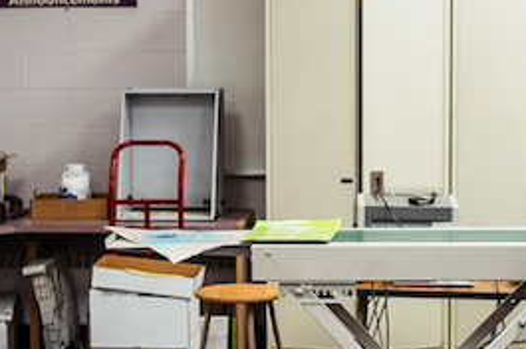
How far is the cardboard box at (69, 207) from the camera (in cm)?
603.9
